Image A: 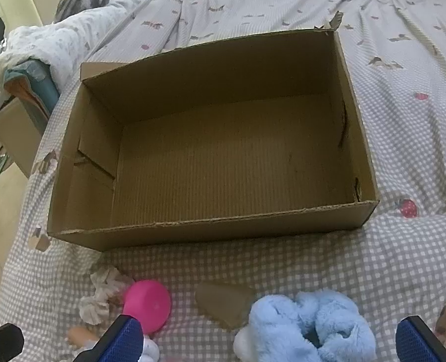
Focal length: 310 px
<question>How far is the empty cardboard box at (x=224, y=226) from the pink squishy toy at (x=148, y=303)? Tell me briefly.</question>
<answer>About 0.093 metres.</answer>
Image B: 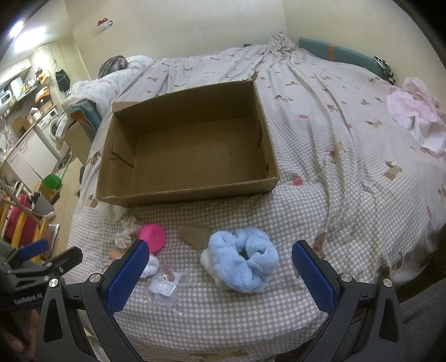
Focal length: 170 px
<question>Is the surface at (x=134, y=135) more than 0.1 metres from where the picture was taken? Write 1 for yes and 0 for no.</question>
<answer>1</answer>
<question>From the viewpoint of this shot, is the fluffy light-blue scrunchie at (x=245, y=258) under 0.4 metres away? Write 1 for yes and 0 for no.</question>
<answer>1</answer>
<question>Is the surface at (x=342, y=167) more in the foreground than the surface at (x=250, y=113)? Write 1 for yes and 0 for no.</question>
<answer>1</answer>
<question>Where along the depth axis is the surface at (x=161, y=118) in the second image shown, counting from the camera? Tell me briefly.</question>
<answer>It's roughly 0.322 metres from the lens.</answer>
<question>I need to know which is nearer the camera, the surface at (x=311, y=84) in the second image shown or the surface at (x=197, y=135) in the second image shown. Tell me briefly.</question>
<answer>The surface at (x=197, y=135) in the second image shown, by the look of it.</answer>
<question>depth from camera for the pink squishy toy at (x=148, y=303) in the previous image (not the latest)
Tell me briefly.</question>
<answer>The depth is 0.235 metres.</answer>
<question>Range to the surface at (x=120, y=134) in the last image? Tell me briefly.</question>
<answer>0.298 metres from the camera.</answer>
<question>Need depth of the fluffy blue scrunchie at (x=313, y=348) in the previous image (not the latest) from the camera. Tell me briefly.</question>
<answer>Approximately 0.159 metres.</answer>
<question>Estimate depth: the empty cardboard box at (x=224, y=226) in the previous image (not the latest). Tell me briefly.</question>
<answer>0.229 metres or so.</answer>
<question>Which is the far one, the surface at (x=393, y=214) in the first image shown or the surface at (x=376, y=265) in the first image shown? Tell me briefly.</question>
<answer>Farther: the surface at (x=393, y=214) in the first image shown</answer>
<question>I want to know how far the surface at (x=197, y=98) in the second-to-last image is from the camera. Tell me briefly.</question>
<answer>Around 0.366 metres.</answer>
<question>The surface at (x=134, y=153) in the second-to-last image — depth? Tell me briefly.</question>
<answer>Roughly 0.386 metres from the viewpoint.</answer>
